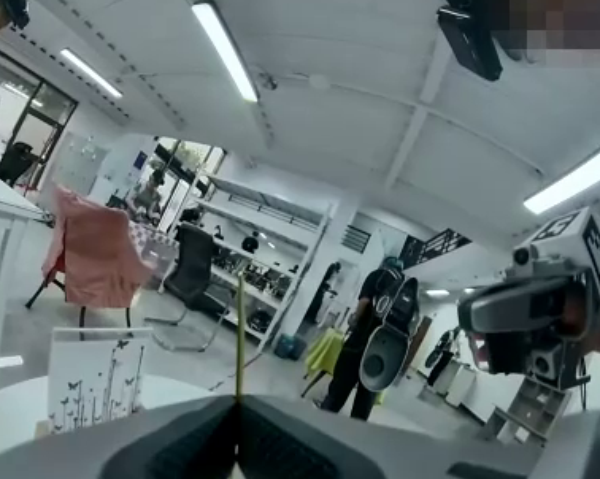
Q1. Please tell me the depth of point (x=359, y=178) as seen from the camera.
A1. 140.0 in.

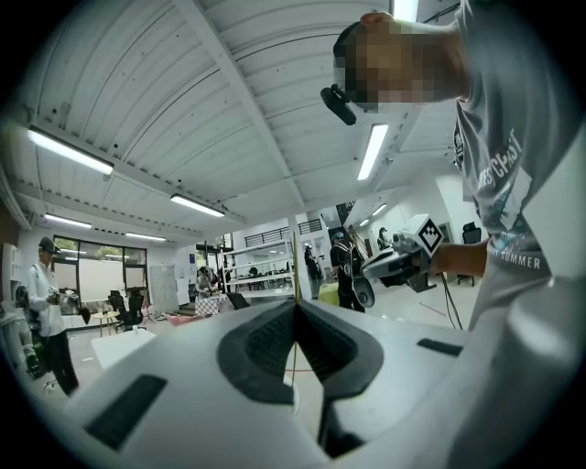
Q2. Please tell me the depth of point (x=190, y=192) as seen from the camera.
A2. 86.9 in.

